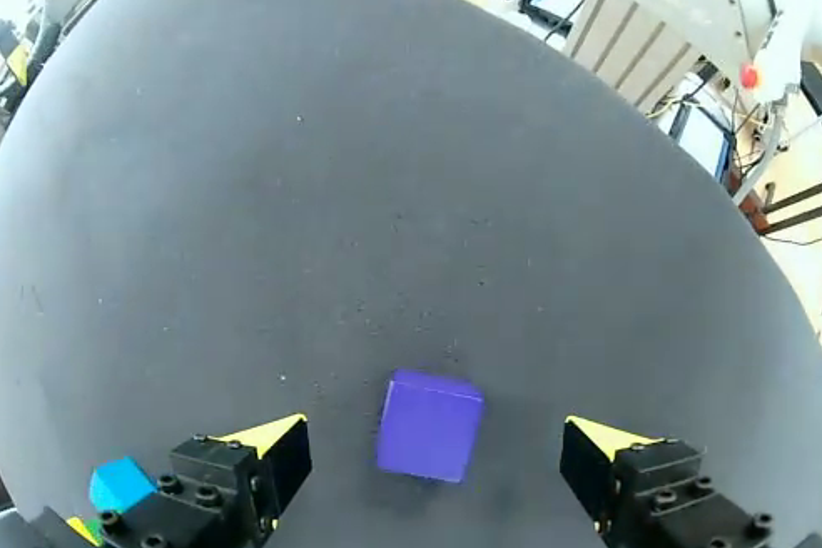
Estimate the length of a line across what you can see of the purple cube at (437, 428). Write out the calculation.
Actual span ≈ 3.0 cm
Edges: (381, 417), (475, 436)
Span in pixels = sqrt((475 - 381)^2 + (436 - 417)^2) = 96 px
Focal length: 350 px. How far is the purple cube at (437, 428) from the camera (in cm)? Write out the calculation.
Depth = focal length * actual span / span in pixels = 350 * 3.0 / 96 = 10.9 cm
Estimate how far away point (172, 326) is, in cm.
13.7
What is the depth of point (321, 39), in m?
0.154
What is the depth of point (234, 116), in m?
0.148
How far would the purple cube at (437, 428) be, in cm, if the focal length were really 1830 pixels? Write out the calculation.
Depth = focal length * actual span / span in pixels = 1830 * 3.0 / 96 = 57.2 cm
